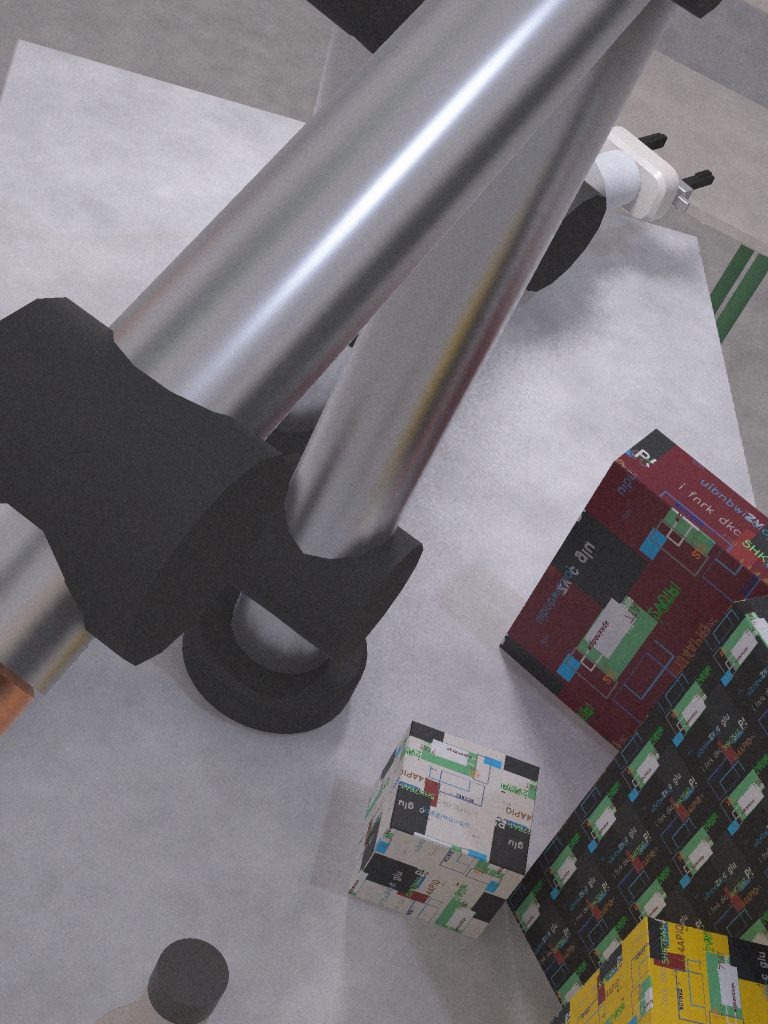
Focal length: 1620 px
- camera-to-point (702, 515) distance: 101.5 centimeters
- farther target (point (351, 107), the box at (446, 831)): the box at (446, 831)
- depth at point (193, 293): 57.0 centimeters
